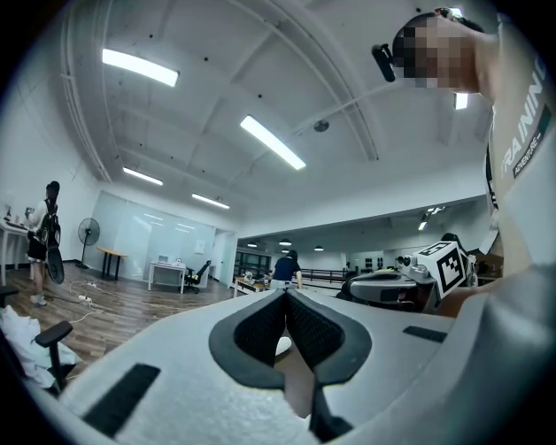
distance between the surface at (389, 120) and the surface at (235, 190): 4.69 metres
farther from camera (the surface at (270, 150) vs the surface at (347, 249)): the surface at (347, 249)
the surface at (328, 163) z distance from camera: 2.98 metres
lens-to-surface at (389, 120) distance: 1.52 metres
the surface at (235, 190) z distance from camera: 4.68 metres
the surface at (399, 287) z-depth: 0.14 metres
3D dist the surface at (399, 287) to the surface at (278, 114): 2.83 metres
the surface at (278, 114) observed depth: 2.06 metres
